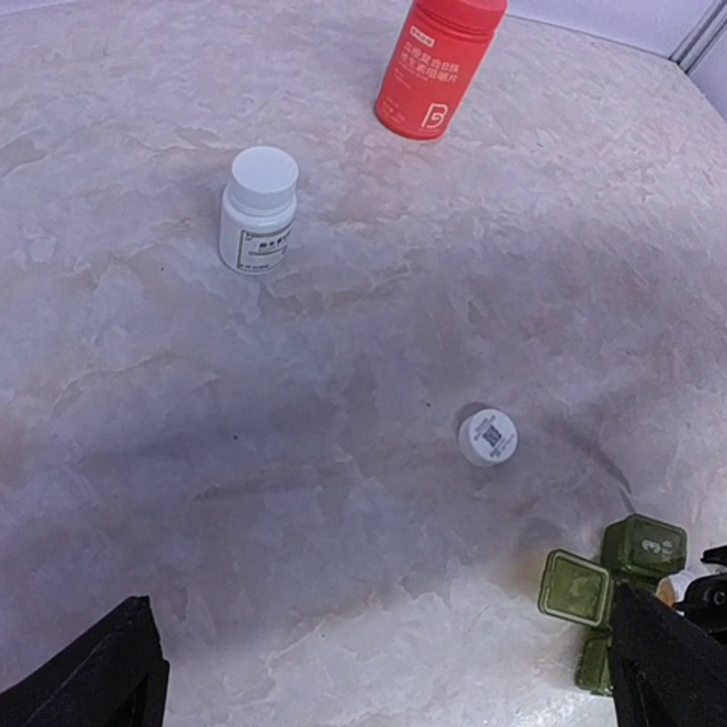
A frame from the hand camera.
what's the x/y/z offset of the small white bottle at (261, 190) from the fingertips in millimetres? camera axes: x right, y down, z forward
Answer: (-49, -121, 111)
